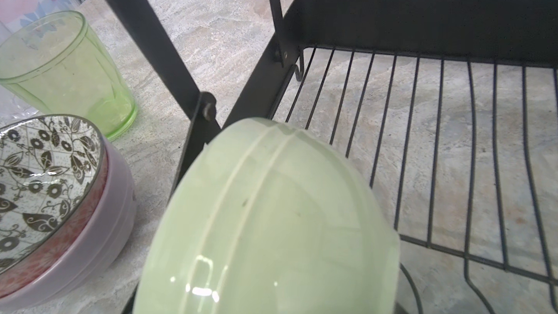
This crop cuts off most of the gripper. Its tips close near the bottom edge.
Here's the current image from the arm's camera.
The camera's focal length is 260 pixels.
Euclidean distance, fingertips → the lavender bowl at 105,223?
[a] 6.0 centimeters
[b] 21.2 centimeters
[c] 11.3 centimeters
Answer: [c] 11.3 centimeters
